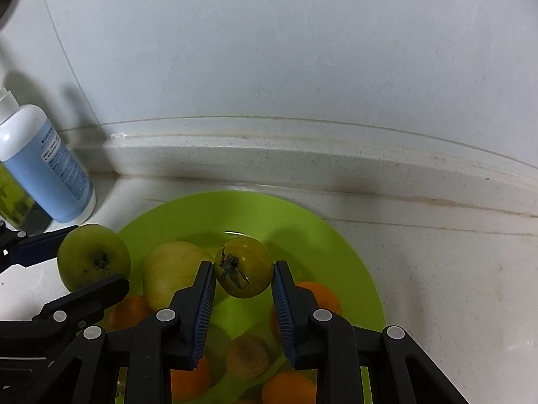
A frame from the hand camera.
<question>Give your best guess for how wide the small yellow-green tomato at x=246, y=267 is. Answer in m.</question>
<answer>about 0.027 meters</answer>
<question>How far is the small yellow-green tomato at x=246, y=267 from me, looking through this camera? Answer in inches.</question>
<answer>about 4.2 inches</answer>
